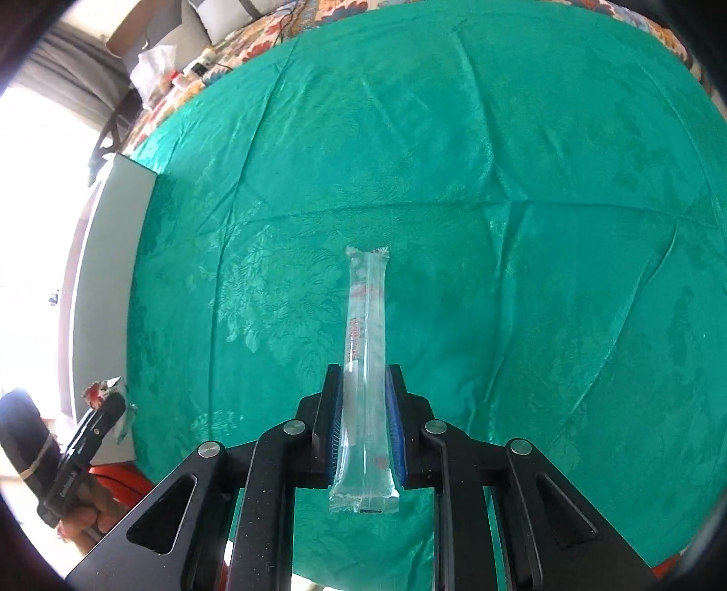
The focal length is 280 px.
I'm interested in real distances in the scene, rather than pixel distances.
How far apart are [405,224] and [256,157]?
0.635ft

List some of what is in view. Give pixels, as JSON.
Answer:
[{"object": "clear stick-pack", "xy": [366, 346]}]

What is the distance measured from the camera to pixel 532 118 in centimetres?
15.8

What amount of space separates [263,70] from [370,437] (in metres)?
0.501

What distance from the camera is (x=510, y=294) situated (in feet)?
0.502

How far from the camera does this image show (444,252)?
0.569 feet

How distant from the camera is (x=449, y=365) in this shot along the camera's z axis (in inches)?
6.34

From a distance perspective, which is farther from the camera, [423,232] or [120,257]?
[120,257]

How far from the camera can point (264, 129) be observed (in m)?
0.272

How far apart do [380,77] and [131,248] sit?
43.8 centimetres

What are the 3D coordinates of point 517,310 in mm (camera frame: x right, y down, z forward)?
(96, 6, 150)

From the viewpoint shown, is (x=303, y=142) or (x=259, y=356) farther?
(x=303, y=142)

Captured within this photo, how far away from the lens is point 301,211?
8.80 inches

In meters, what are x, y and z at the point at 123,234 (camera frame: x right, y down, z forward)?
(-0.383, -0.108, 0.327)

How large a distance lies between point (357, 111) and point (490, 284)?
0.200m

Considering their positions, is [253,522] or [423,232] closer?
[253,522]

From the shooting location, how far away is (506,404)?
0.470ft

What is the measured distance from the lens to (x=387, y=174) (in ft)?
0.652
